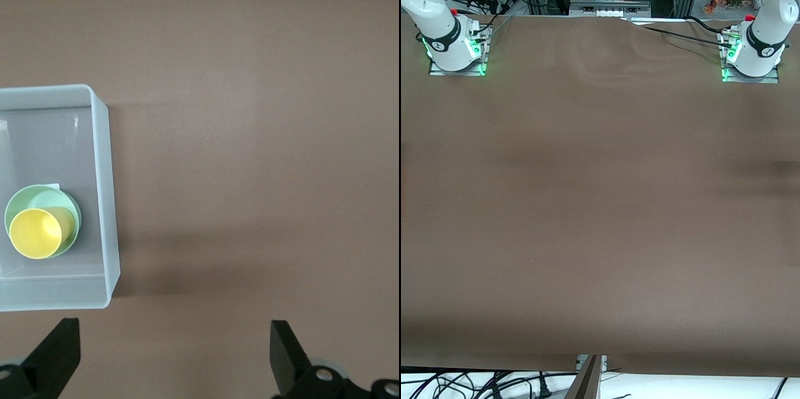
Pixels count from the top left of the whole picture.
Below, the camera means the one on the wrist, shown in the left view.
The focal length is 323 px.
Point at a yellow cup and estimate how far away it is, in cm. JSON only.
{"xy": [38, 234], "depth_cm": 50.0}
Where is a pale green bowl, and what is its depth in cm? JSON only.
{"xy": [68, 205], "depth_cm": 55.8}
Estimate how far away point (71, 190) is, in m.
0.556
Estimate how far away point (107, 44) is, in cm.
52.0
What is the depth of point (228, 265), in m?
0.574
